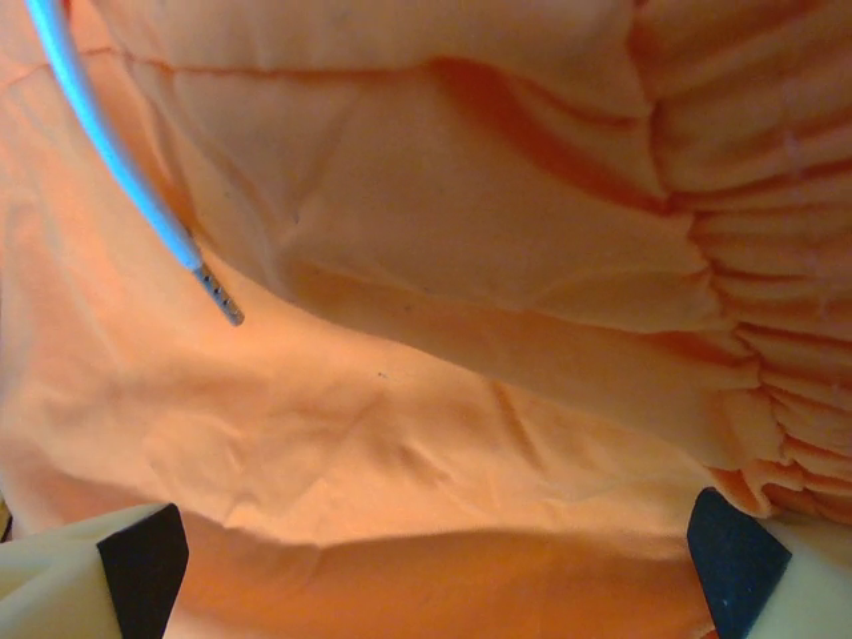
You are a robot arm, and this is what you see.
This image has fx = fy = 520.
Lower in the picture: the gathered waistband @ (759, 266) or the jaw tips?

The jaw tips.

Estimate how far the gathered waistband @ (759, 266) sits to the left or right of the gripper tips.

4.2 centimetres right.

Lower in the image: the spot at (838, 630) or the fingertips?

The spot at (838, 630).

